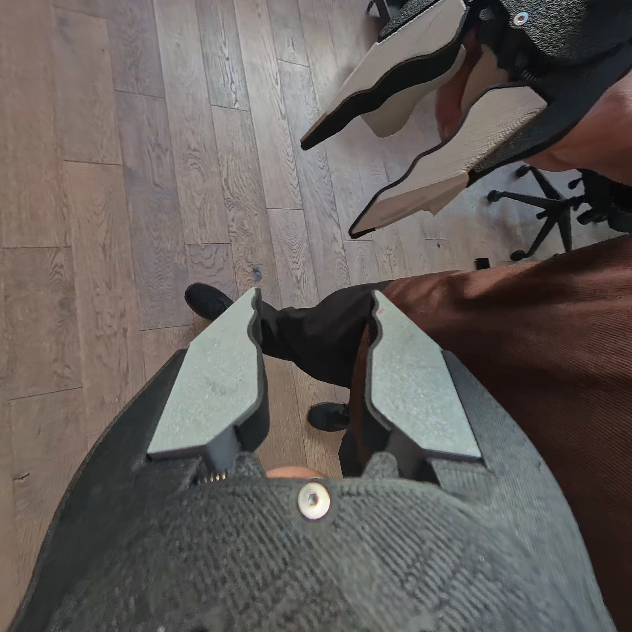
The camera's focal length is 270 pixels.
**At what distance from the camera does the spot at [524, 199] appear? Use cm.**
About 154.4 centimetres.

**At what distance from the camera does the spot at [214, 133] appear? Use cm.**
About 108.2 centimetres.

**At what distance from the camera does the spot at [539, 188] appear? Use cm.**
About 178.1 centimetres.

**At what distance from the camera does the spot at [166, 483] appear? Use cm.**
About 5.6 centimetres.

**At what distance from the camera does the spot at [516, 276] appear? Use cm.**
About 21.7 centimetres.

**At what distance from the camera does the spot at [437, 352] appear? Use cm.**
About 9.1 centimetres.

